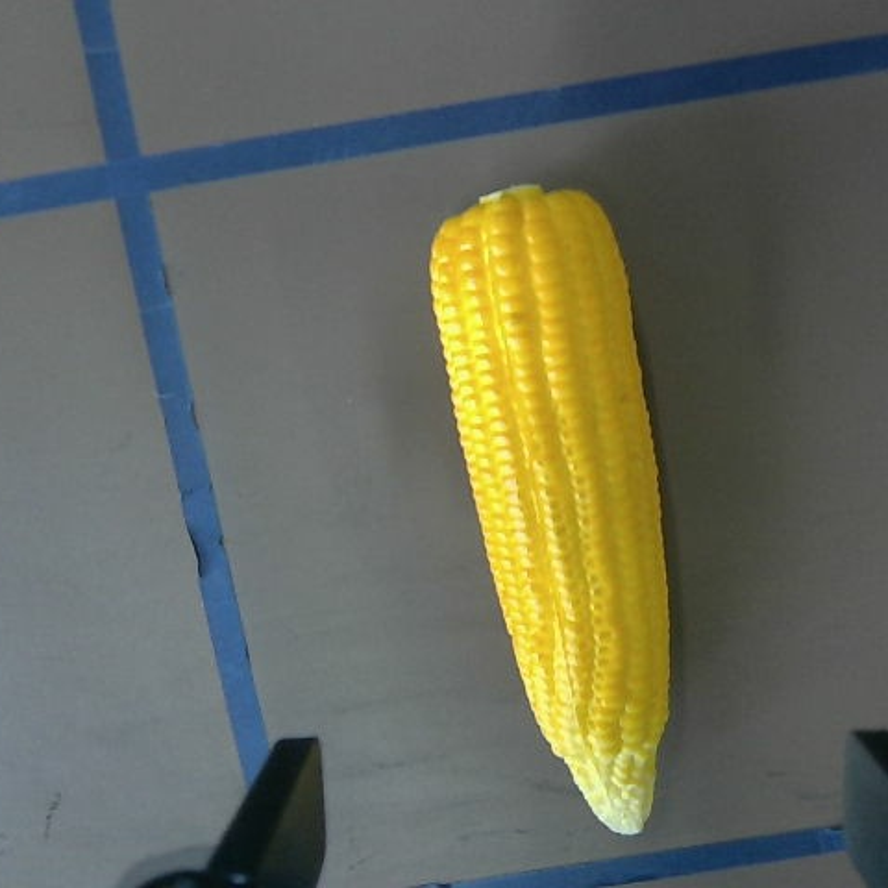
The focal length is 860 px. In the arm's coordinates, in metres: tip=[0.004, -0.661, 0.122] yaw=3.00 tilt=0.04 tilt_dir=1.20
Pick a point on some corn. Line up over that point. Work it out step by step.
Corn: at (528, 269)
Spot straight below the gripper: (560, 636)
Offset right in the image ≈ -0.007 m
Offset up in the image ≈ 0.093 m
Image right, in the arm's axes = (cos(yaw), sin(yaw)) = (cos(3.00), sin(3.00)) = (-0.990, 0.141)
Image up, in the arm's axes = (-sin(yaw), cos(yaw)) = (-0.141, -0.990)
Move = offset right × image right + offset up × image up = -0.007 × (-0.990, 0.141) + 0.093 × (-0.141, -0.990) = (-0.006, -0.093) m
New position = tip + move = (0.004, -0.661) + (-0.006, -0.093) = (-0.002, -0.754) m
Length of the move = √((-0.006)² + (-0.093)²) = 0.093 m
Lined up before the move (within 0.02 m)? 0.093 ≥ 0.02, so no
